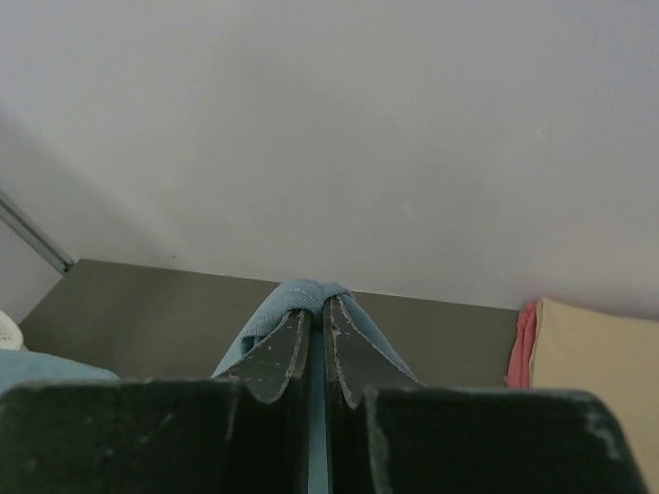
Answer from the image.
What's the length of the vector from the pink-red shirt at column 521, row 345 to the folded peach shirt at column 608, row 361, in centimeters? about 8.7 cm
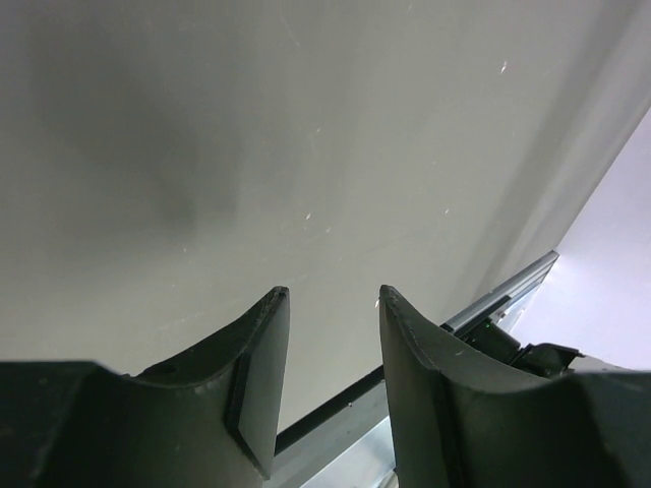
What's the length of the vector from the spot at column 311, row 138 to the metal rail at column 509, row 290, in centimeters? about 57.3 cm
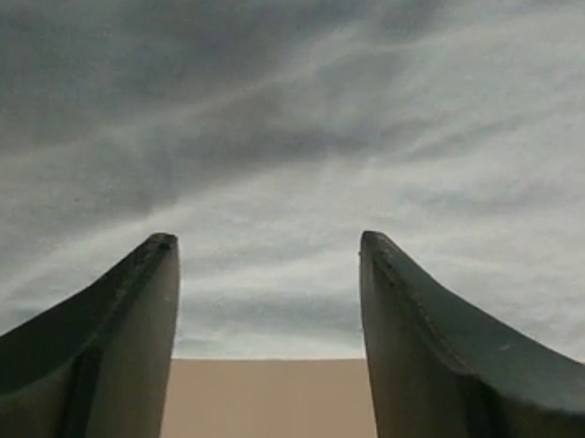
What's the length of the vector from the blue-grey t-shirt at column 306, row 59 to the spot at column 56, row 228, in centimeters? about 7.1 cm
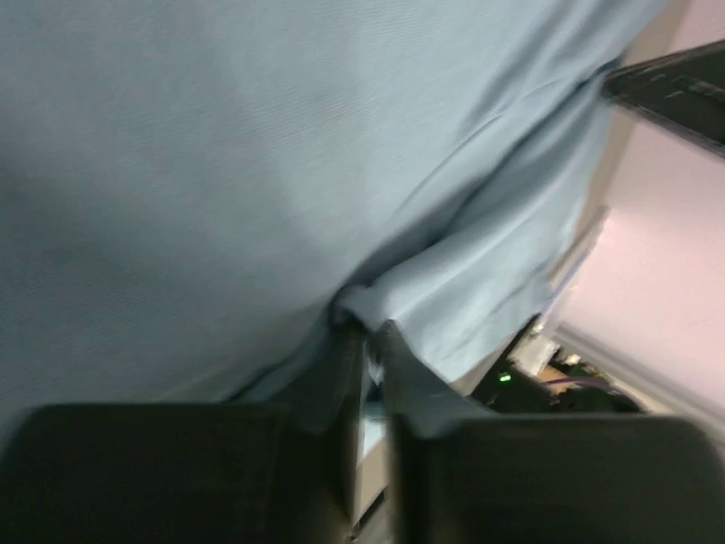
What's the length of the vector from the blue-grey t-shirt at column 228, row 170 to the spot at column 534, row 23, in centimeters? about 13.0 cm
